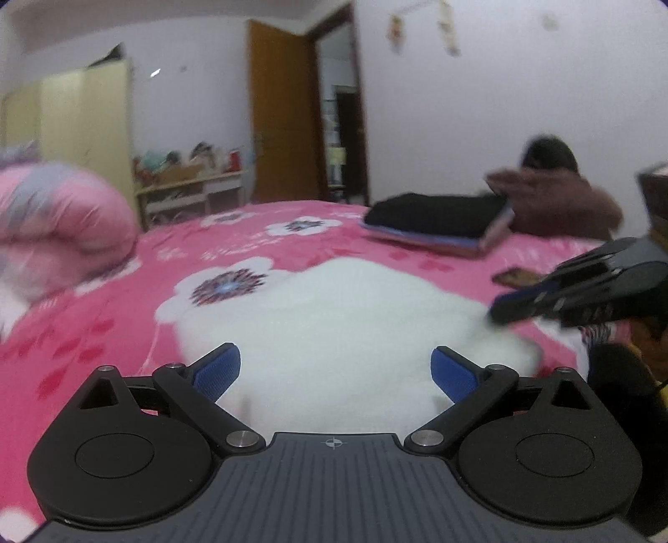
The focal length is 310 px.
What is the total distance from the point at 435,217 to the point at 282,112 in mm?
2286

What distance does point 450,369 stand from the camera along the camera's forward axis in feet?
0.38

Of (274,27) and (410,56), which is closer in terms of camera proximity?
(410,56)

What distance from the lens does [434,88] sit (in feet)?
5.00

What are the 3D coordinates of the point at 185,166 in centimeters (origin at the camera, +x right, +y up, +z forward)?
(-110.6, 80.4, 203.7)

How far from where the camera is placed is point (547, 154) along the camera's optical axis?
626 millimetres

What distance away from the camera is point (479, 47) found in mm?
1177

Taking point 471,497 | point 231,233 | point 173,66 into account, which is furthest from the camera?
point 173,66

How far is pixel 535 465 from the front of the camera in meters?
0.04

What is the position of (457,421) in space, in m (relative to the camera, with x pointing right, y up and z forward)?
(0.030, -0.036, 0.066)

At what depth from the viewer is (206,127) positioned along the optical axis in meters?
2.26

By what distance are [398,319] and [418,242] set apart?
0.44 metres

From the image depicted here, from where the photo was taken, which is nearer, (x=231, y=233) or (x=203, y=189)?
(x=231, y=233)

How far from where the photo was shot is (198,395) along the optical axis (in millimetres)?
76

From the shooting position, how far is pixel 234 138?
240.7 centimetres

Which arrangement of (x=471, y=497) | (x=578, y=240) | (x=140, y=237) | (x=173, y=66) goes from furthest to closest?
(x=173, y=66) → (x=140, y=237) → (x=578, y=240) → (x=471, y=497)

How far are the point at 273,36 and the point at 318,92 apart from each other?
75.3 cm

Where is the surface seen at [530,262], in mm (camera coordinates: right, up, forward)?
(357, 22, 490)

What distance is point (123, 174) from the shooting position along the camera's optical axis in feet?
5.67

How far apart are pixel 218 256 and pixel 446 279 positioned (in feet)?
1.63

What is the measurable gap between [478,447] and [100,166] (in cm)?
239.0

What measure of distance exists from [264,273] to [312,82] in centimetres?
277.4

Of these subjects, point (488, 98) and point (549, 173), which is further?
point (488, 98)
